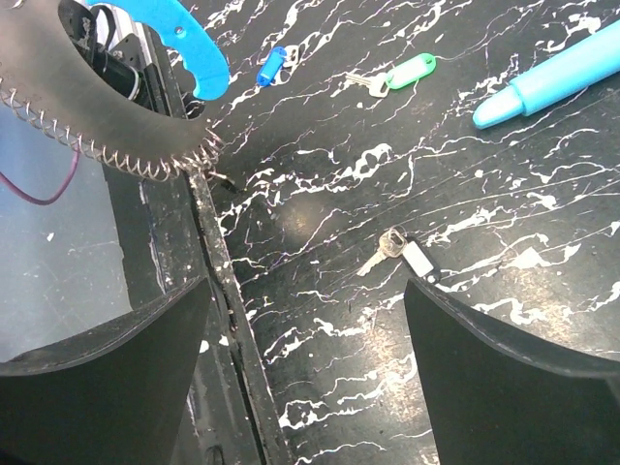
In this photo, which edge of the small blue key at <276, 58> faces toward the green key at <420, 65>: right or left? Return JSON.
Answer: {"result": "right"}
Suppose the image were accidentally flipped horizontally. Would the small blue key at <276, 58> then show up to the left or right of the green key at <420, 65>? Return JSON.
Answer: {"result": "right"}
